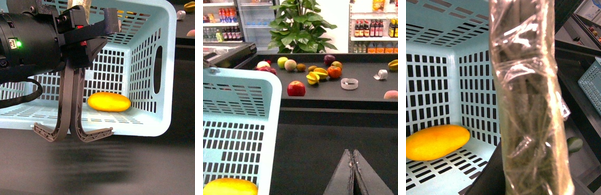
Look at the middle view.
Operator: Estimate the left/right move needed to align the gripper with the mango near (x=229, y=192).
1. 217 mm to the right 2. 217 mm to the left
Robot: 2. 217 mm to the left
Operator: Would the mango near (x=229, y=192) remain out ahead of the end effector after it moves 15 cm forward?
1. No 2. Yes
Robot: 2. Yes
